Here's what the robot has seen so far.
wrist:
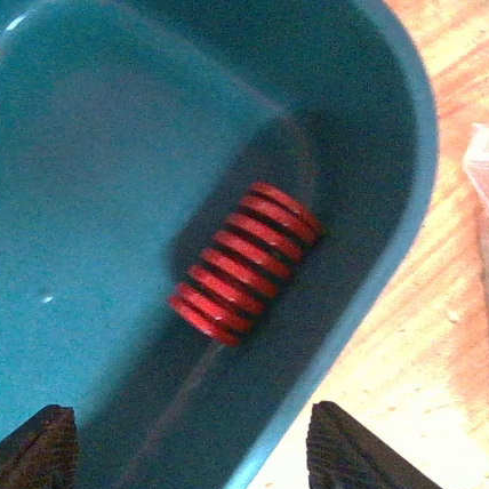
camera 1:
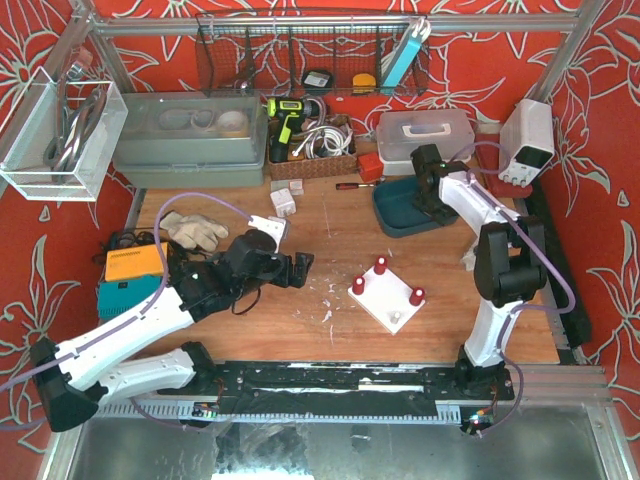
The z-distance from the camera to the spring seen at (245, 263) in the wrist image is 14.7 centimeters.
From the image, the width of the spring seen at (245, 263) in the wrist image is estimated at 2.9 centimeters.
